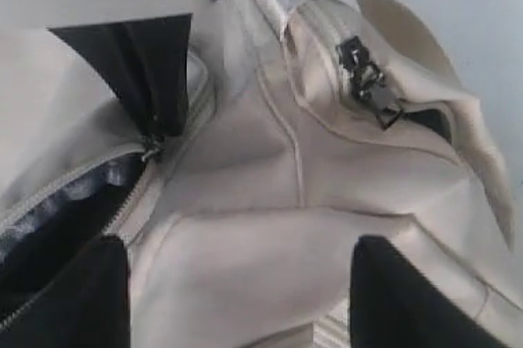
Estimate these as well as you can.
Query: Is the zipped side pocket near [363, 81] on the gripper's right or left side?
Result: Right.
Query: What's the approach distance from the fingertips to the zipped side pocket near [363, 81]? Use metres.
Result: About 0.104 m.
